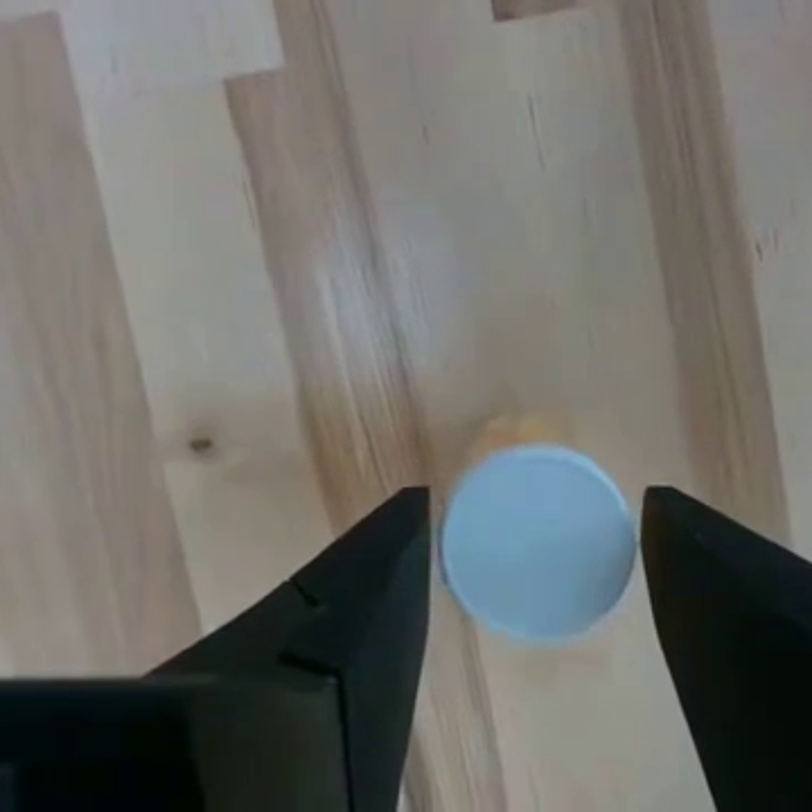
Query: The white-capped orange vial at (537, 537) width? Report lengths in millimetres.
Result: My estimate is 27 millimetres.
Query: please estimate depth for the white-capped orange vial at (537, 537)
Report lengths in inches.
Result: 3.7 inches.
